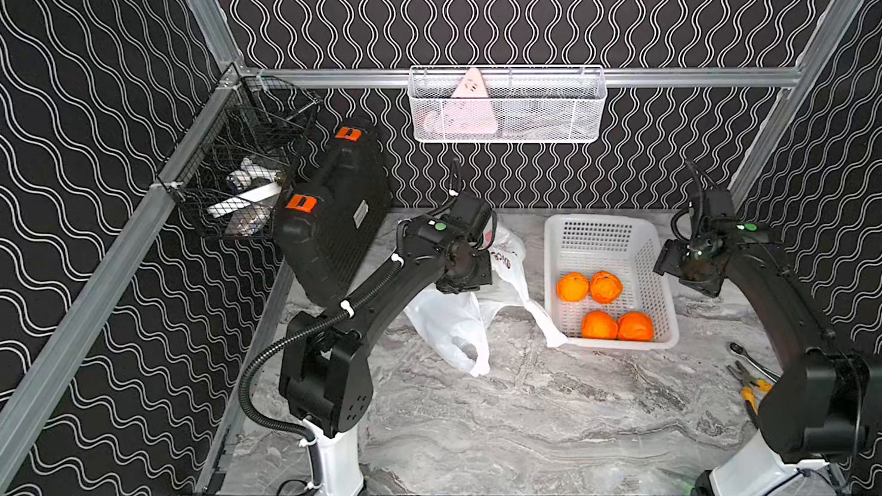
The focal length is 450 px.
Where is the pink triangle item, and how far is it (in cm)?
(469, 110), 88.0 cm
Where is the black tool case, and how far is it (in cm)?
(327, 230), 89.8 cm
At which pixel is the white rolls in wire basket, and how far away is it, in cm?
(255, 188), 76.4 cm
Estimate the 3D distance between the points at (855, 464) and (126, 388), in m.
1.24
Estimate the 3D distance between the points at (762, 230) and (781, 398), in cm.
23.9
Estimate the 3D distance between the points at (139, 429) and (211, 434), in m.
0.20
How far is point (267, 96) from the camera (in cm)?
99.9
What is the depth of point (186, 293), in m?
0.80
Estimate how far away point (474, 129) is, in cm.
91.0
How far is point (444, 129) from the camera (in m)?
0.92
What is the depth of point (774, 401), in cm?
49.7
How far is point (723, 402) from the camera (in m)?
0.90
